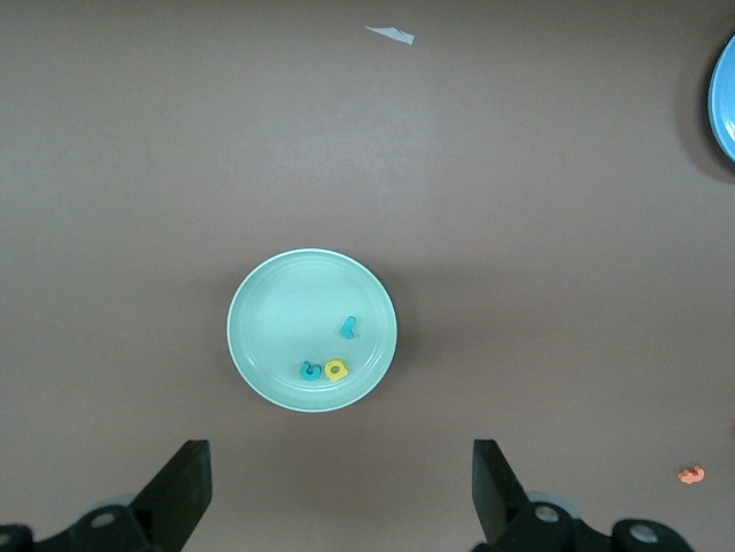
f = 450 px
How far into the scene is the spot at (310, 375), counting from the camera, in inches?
The depth is 21.4 inches.
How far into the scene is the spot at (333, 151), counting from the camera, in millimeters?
Maybe 510 millimeters.
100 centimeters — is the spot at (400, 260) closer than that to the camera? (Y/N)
Y
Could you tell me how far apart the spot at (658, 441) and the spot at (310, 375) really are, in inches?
Looks like 18.5 inches.
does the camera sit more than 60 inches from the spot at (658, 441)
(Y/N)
N
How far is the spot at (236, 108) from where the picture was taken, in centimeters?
Roughly 49.9 centimeters.
